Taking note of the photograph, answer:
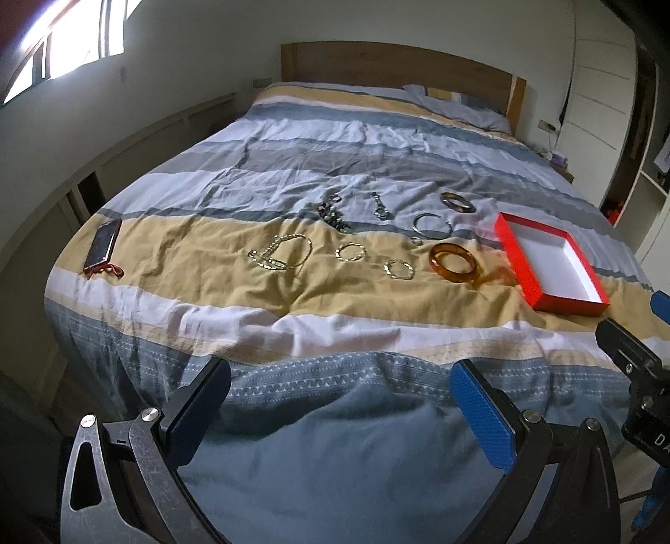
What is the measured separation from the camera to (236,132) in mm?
810

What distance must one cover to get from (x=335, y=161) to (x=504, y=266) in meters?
0.46

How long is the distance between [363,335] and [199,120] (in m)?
1.93

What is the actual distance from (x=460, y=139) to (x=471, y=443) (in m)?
1.14

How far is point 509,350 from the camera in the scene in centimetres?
24.1

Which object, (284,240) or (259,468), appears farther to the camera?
(284,240)

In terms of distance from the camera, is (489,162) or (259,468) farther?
(489,162)

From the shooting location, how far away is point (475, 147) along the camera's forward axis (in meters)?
0.85

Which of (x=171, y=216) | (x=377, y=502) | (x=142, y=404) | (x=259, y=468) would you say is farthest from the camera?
(x=171, y=216)

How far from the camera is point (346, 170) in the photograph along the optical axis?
558mm

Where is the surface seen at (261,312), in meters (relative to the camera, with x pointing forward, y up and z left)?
(0.286, -0.031, 0.091)

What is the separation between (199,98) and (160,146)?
0.53 meters

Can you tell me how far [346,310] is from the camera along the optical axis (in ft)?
0.95

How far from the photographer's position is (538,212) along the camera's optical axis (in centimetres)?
49.8

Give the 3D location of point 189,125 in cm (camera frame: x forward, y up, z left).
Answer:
(127.1, 107.4, 102.2)

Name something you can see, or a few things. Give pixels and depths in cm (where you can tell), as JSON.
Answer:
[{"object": "silver bangle", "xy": [431, 223]}, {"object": "dark bangle", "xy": [457, 202]}, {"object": "small watch", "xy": [380, 206], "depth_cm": 45.0}, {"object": "red strap", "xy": [114, 269]}, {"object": "amber bangle", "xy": [454, 263]}, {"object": "open red box", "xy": [549, 264], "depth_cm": 37.9}]

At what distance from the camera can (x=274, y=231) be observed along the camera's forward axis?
388mm

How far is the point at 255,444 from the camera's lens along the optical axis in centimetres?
20.1
